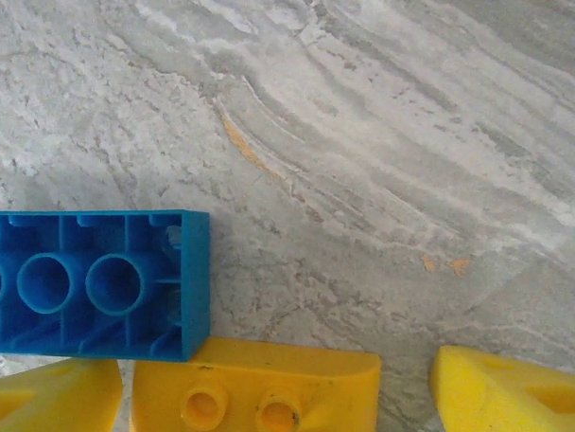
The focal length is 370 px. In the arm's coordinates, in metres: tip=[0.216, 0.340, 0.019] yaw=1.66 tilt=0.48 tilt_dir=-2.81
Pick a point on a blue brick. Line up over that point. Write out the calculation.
Blue brick: at (151, 283)
Spot straight below the gripper: (277, 367)
Error right in the image ~ -0.026 m
Error up in the image ~ 0.023 m
Image right, in the arm's axes = (cos(yaw), sin(yaw)) = (cos(1.66), sin(1.66)) = (-0.089, 0.996)
Image up, in the arm's axes = (-sin(yaw), cos(yaw)) = (-0.996, -0.089)
Move = error right * image right + error up * image up = -0.026 * (-0.089, 0.996) + 0.023 * (-0.996, -0.089) = (-0.021, -0.028) m
Target = tip + move = (0.216, 0.340) + (-0.021, -0.028) = (0.195, 0.312) m
Distance to move = sqrt((-0.021)**2 + (-0.028)**2) = 0.035 m
Already lined up (within 0.02 m)? 0.035 >= 0.02, so no
